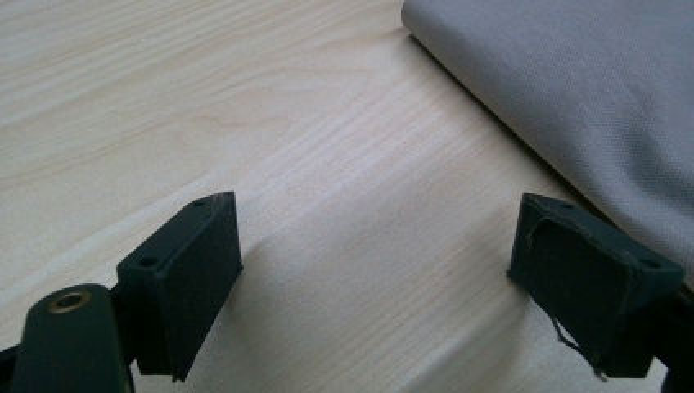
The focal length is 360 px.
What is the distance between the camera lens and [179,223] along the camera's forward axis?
2.87 inches

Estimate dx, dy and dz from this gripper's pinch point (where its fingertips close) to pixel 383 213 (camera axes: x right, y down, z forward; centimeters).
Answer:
(0.2, -0.2, -0.3)

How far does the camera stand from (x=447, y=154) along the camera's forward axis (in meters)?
0.12

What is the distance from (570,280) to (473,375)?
1.40 inches

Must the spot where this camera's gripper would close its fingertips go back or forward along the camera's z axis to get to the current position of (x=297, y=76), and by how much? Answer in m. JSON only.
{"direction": "forward", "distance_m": 0.024}

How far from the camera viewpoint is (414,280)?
3.96 inches

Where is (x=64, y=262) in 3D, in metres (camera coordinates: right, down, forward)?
(-0.083, 0.019, 0.104)

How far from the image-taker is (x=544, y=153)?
112 millimetres

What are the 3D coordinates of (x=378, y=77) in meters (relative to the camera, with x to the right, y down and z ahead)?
(0.012, -0.046, 0.137)

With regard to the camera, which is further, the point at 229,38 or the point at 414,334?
the point at 229,38

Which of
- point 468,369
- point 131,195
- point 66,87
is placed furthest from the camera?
point 66,87

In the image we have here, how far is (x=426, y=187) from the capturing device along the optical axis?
0.376ft

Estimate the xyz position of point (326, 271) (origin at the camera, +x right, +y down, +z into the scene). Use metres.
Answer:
(-0.006, 0.021, 0.102)

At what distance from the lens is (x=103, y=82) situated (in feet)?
0.45

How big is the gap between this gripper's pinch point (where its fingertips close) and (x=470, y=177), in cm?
3.4

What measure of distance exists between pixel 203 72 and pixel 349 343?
0.372ft

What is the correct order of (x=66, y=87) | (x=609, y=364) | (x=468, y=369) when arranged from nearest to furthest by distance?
(x=609, y=364), (x=468, y=369), (x=66, y=87)

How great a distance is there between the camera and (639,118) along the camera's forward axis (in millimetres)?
98

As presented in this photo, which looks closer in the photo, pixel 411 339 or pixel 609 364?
pixel 609 364

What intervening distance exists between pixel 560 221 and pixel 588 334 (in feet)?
0.07

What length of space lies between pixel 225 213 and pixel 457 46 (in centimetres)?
9.7

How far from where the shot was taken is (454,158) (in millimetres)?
120

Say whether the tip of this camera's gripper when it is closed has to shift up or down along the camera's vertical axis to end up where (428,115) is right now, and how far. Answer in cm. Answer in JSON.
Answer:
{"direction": "up", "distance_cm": 3.7}

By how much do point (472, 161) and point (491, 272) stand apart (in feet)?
0.12

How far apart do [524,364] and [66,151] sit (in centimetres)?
15.7

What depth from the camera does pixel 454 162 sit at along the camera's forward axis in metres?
0.12

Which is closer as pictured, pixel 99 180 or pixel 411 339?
pixel 411 339
